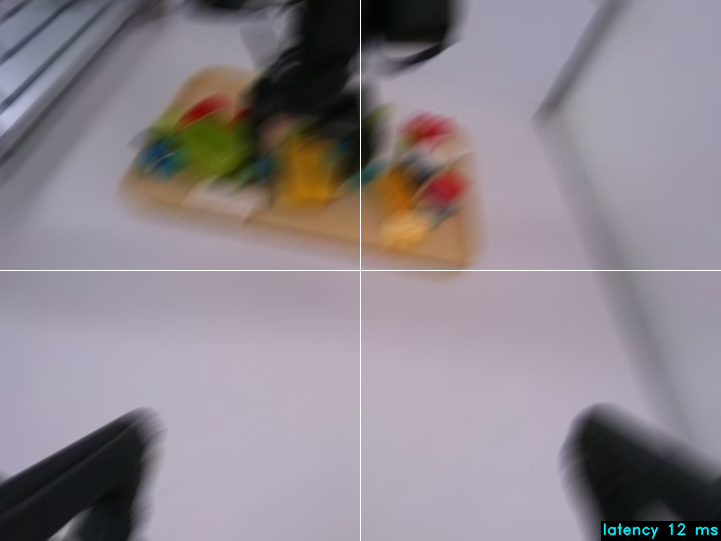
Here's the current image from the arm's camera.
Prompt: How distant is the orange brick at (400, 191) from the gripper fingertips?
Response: 444 millimeters

